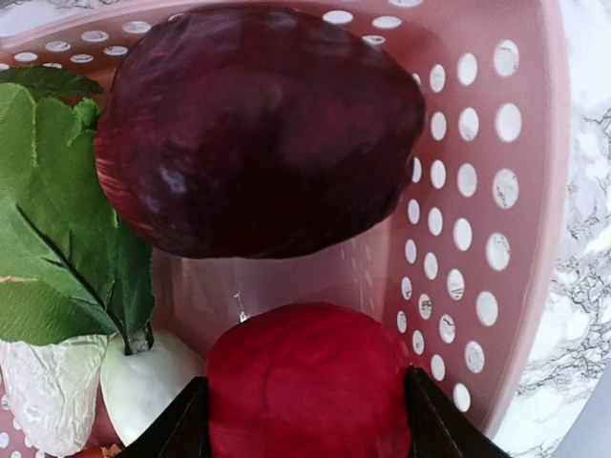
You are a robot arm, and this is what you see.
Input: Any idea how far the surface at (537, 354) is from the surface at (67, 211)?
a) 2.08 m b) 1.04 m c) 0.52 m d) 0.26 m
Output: d
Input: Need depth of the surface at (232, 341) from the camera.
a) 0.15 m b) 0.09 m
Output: b
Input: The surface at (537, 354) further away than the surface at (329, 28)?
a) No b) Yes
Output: b
